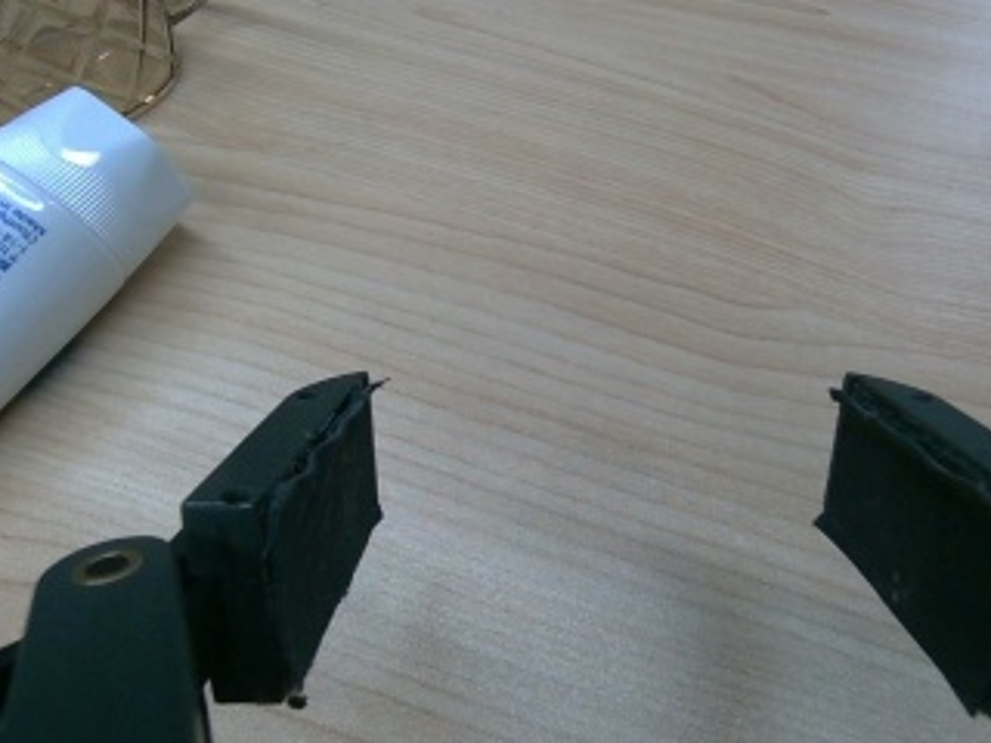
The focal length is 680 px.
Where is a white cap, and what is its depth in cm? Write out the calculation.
Location: (82, 153)
Opposite edges: (63, 199), (125, 122)
Size in the image = sqrt((125 - 63)^2 + (199 - 122)^2) = 99 px
Physical size: about 2.2 cm
Distance from the camera = focal length * physical size / size in the image = 680 * 2.2 / 99 = 15.1 cm
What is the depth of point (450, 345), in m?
0.160
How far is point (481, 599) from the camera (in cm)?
12.7
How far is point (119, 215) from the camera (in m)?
0.148
